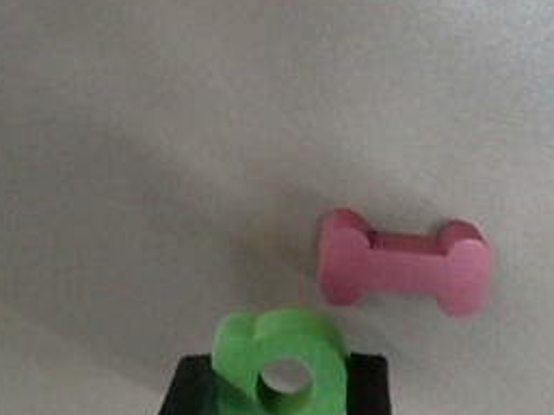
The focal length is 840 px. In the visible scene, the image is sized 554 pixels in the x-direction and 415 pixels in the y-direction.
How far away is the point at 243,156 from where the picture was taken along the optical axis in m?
0.160

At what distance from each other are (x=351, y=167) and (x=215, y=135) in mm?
27

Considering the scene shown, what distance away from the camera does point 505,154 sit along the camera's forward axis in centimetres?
15.9

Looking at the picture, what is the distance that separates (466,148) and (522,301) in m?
0.035

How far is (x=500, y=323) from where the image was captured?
6.80 inches

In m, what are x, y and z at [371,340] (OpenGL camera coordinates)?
(0.019, -0.027, -0.175)

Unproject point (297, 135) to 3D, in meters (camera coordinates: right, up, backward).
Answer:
(0.004, 0.014, -0.159)

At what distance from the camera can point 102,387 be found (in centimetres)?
18.1

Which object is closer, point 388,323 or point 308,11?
point 308,11

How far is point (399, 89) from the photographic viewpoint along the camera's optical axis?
155 millimetres

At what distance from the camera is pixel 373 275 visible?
16.2 centimetres

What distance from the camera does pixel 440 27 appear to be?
15.0cm

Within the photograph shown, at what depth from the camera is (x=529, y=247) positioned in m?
0.166

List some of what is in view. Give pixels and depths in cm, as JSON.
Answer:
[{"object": "green letter", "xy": [275, 392], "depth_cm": 16.4}]

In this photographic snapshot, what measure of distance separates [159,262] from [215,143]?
0.089ft

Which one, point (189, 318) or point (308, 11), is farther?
point (189, 318)
